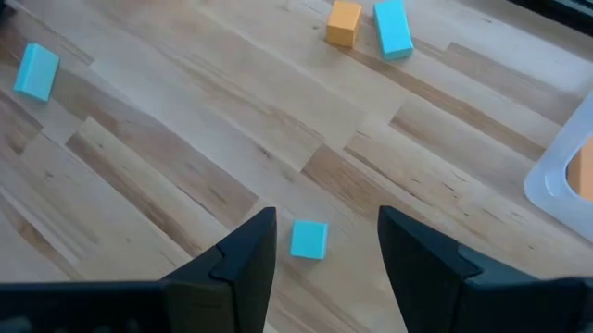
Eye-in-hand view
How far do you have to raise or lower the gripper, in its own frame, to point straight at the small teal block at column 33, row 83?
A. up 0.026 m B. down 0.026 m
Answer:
A.
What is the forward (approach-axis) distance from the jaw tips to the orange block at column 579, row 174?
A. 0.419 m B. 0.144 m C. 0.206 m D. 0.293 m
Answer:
B.
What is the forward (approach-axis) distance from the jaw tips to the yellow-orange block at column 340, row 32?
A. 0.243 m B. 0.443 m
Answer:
A.
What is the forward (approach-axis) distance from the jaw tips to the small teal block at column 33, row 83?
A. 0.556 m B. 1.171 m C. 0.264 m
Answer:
C.
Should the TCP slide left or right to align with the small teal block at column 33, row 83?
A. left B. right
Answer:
A.
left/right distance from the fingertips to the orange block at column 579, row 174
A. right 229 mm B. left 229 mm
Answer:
A.
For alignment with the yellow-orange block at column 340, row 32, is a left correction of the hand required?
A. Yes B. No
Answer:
B.
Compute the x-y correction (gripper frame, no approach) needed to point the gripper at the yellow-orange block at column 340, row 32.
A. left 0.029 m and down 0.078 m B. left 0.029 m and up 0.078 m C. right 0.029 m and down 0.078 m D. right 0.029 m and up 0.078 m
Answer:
D.
